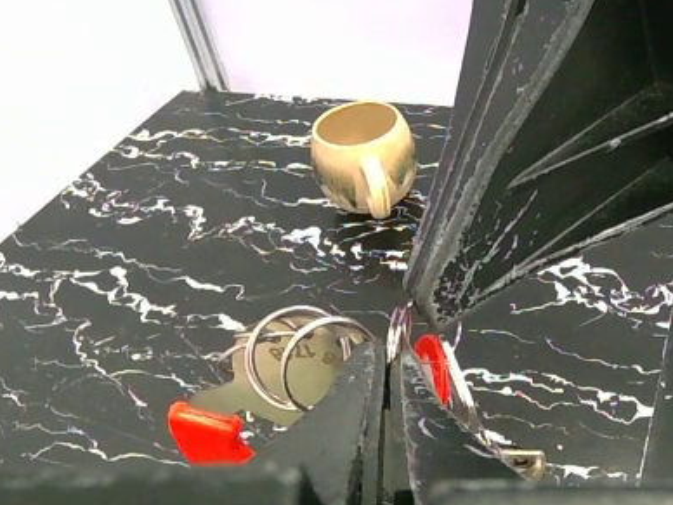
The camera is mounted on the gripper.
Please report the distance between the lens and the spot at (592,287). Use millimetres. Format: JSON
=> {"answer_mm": 545}
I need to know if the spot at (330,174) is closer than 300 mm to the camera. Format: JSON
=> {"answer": false}
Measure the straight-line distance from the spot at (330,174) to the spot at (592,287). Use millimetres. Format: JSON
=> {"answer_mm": 261}
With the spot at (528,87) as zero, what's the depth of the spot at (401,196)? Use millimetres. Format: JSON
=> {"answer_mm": 523}
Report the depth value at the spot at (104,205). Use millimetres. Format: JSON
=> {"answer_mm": 810}
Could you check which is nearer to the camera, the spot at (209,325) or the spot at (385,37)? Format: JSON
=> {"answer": "spot at (209,325)"}
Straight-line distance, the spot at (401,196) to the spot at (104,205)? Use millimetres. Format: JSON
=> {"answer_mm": 363}
